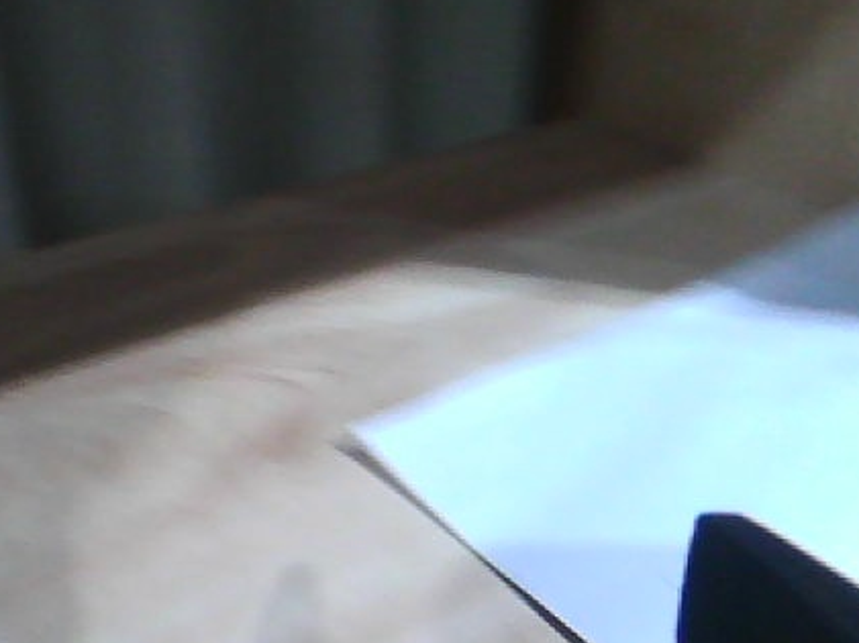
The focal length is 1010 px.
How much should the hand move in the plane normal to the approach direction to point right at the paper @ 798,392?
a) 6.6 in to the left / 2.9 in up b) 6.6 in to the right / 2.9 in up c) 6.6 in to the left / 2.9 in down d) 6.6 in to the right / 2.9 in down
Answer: d)
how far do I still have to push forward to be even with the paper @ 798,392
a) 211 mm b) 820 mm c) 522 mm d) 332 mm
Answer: a)
